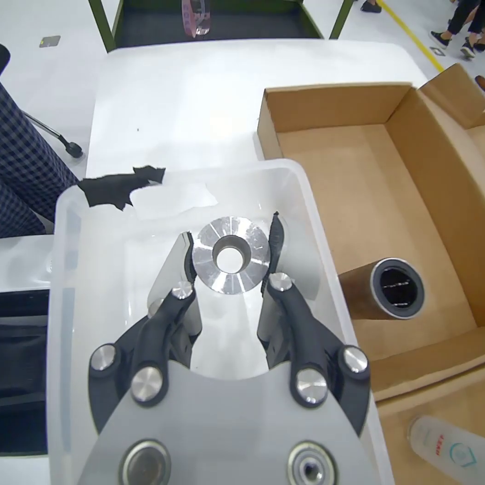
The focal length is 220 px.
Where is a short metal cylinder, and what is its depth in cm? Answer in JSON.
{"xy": [369, 297], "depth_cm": 17.7}
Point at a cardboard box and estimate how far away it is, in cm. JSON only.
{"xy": [414, 176], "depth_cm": 28.5}
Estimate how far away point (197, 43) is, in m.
0.376
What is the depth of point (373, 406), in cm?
12.3
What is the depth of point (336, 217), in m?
0.268
